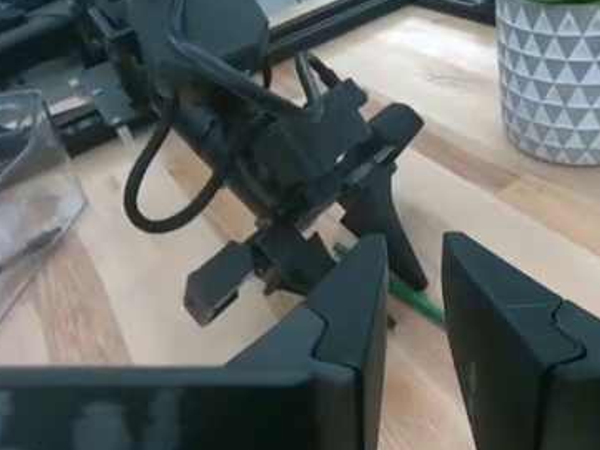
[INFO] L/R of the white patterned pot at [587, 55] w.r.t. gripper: Right
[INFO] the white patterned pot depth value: 14 in
